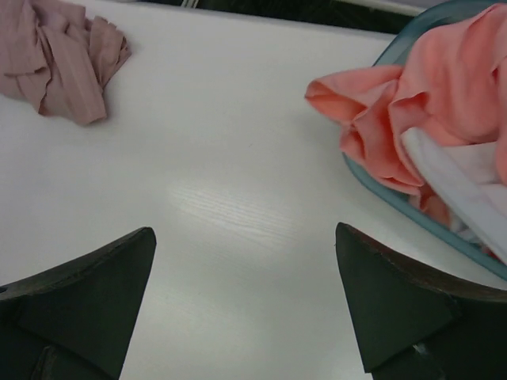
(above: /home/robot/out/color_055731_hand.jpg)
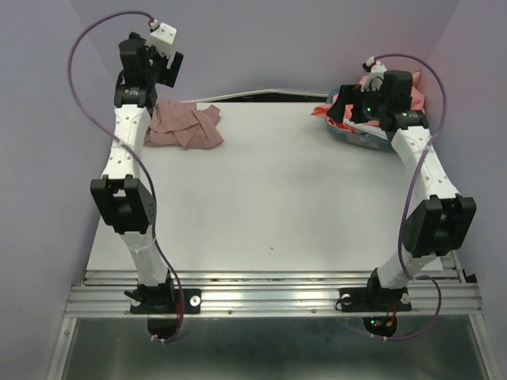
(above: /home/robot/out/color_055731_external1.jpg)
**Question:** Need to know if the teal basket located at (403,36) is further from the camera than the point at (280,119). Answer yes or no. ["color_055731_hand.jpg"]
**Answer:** no

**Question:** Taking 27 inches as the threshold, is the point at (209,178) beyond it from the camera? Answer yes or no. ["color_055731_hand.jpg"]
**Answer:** no

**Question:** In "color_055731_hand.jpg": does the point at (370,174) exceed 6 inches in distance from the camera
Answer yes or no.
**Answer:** yes

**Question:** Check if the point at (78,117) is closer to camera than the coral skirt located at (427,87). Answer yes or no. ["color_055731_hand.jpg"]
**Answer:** no

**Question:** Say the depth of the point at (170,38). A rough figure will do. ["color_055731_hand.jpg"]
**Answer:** 21 inches or so.

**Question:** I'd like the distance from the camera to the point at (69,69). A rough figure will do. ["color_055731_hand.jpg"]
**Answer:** Around 19 inches.

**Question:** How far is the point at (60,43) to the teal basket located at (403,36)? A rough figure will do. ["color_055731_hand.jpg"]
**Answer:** approx 20 inches

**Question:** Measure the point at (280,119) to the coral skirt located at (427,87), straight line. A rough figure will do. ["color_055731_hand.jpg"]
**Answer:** That's roughly 8 inches.

